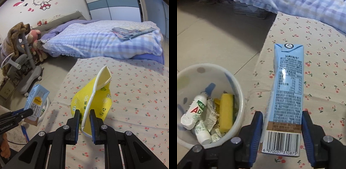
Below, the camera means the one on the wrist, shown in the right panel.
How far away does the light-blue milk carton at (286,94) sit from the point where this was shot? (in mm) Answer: around 114 mm
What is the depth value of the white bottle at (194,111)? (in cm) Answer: around 29.5 cm
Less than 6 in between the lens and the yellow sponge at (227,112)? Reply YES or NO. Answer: NO
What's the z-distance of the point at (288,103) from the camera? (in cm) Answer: around 11.1 cm
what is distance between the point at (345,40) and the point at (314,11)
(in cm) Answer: around 16.5 cm
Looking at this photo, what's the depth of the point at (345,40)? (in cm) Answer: around 36.6 cm
